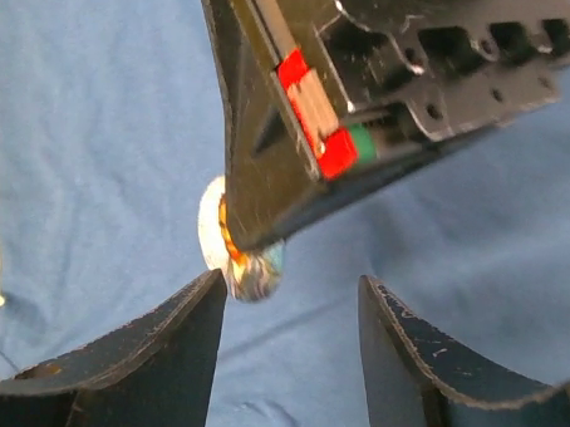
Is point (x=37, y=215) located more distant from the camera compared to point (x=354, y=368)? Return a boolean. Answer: True
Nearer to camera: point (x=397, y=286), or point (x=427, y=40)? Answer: Point (x=427, y=40)
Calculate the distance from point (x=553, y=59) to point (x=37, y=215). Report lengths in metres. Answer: 0.270 meters
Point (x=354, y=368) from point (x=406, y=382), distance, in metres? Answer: 0.172 meters
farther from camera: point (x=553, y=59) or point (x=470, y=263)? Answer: Point (x=470, y=263)
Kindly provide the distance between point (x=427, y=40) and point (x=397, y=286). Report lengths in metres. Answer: 0.180 meters
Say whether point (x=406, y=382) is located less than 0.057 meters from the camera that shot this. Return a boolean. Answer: False
